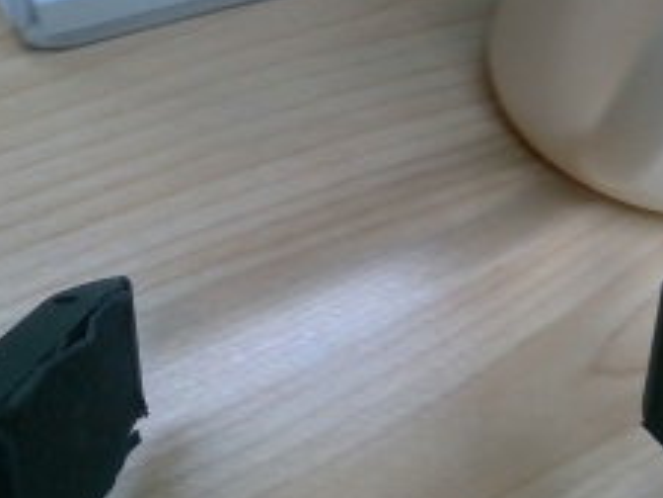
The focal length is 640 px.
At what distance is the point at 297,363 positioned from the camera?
0.396 ft

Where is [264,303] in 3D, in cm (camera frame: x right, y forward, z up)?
(-1.3, 12.7, -1.1)

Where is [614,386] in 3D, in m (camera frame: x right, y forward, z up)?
(0.055, 0.124, -0.027)

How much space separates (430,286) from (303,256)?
0.03 metres

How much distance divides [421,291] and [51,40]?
10.7cm

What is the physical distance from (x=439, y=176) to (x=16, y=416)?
10.9 centimetres

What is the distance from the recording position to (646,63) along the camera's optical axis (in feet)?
0.36

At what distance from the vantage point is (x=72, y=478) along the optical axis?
74mm

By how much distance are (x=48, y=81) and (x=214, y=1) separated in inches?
1.88

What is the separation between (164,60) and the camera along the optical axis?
6.38 inches

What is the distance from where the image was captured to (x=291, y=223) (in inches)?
5.45

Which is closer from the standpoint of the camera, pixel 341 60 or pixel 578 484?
pixel 578 484

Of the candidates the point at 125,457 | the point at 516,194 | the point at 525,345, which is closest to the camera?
the point at 125,457

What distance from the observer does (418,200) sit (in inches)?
5.73

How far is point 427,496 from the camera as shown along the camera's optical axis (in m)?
0.11

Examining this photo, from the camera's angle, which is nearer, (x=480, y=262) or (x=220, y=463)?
(x=220, y=463)

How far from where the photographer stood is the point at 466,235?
5.57 inches

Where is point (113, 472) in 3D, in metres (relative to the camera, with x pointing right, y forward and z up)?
(-0.032, 0.094, -0.033)

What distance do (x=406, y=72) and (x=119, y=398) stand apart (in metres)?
0.12

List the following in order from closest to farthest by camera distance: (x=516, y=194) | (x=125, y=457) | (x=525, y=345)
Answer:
(x=125, y=457) < (x=525, y=345) < (x=516, y=194)

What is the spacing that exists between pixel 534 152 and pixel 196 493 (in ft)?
0.36

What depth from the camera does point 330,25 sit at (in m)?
0.18

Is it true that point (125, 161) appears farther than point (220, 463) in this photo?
Yes
